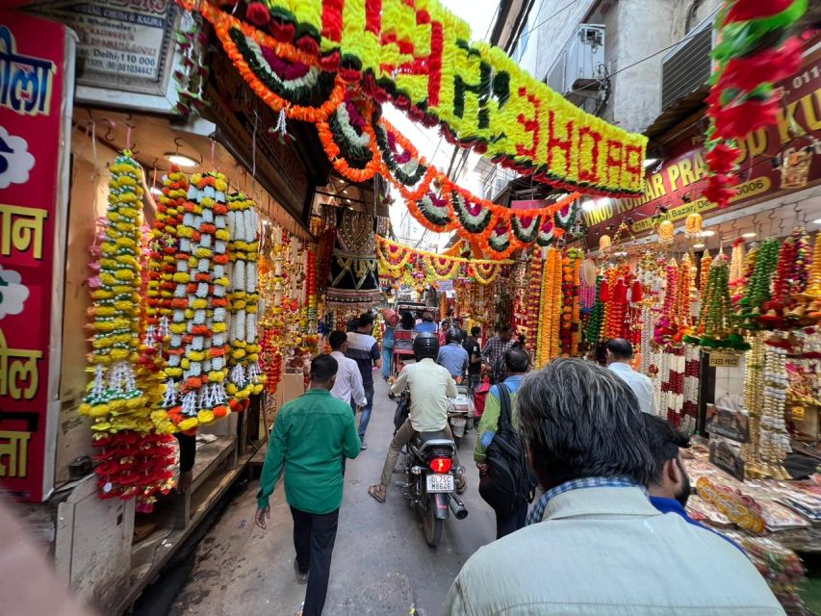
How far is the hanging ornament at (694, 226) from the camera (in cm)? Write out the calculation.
Edge pixels: (693, 212), (693, 237)
Actual size: about 30.5 cm
Apparent size = 237 - 212 = 25 px
Focal length: about 360 px
Distance from the camera = focal length * actual size / apparent size = 360 * 30.5 / 25 = 439.2 cm
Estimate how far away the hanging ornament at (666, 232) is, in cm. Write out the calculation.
Edge pixels: (665, 219), (665, 245)
Actual size: about 33.3 cm
Apparent size = 245 - 219 = 26 px
Distance from the camera = focal length * actual size / apparent size = 360 * 33.3 / 26 = 461.1 cm
